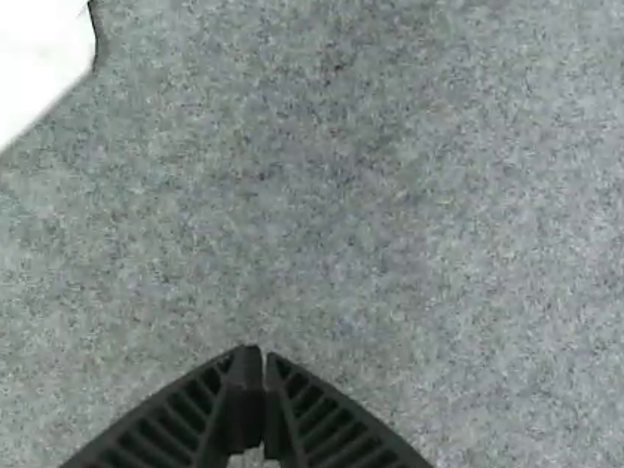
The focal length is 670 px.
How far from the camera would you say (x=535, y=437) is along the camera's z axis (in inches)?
10.63

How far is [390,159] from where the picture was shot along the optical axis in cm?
27.8

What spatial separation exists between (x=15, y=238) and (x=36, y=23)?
8.7 centimetres

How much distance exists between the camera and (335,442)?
0.105m

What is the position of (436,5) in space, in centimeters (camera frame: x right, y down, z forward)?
(5.2, -9.5, 28.4)

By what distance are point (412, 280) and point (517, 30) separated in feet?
0.373

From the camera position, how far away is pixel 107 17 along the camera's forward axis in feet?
0.904

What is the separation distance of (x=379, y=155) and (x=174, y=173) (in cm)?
8.4

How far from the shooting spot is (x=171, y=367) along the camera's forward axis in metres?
0.266

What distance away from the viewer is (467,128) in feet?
0.920

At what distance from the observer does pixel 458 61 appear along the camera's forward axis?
282 mm

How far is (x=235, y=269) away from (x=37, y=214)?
0.082 meters

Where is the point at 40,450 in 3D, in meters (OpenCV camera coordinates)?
(-0.107, 0.085, 0.261)

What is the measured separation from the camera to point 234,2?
0.279 metres

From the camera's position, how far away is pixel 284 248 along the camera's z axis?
0.892 feet

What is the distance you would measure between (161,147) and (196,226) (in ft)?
0.115

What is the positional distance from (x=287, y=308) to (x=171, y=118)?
0.091 m

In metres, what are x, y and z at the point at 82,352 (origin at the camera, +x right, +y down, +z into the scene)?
(-0.091, 0.047, 0.265)
